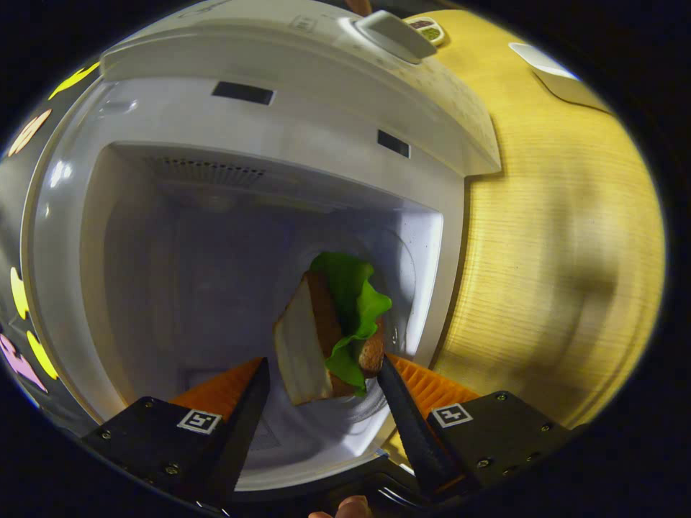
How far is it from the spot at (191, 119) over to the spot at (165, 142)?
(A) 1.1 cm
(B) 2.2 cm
(A) 1.1 cm
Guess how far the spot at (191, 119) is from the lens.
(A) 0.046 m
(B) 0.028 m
(A) 0.046 m
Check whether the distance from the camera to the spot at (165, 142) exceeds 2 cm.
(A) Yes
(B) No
(A) Yes
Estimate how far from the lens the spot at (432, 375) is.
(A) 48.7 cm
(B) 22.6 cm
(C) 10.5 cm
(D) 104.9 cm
(C) 10.5 cm
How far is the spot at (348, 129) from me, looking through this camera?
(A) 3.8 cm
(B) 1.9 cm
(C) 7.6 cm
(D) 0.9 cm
(C) 7.6 cm
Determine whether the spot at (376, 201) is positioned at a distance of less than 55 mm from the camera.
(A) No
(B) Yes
(A) No
